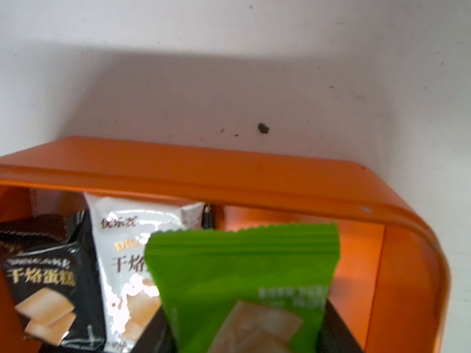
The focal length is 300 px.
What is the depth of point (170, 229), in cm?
12.5
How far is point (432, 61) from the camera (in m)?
0.135
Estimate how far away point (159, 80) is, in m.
0.146
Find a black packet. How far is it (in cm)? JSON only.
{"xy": [46, 248], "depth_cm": 12.9}
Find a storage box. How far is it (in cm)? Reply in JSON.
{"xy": [393, 273], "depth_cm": 14.1}
